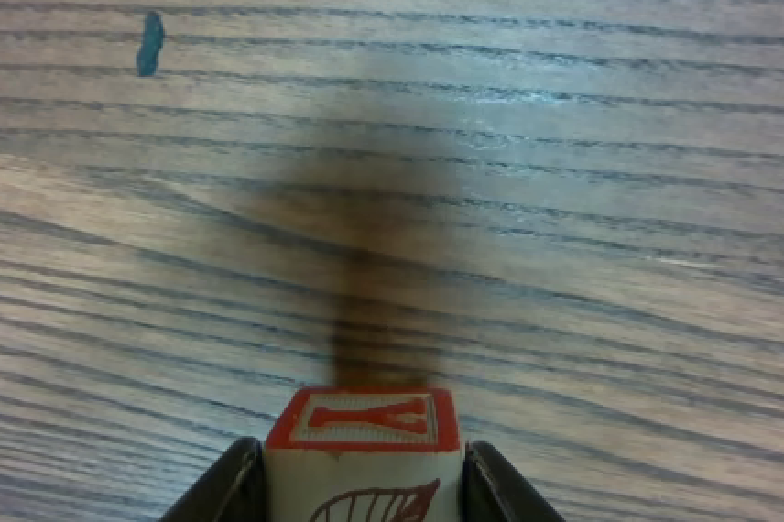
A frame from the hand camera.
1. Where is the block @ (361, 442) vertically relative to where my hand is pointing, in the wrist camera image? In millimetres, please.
Up: 8 millimetres.
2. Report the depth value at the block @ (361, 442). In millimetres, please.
90 millimetres.
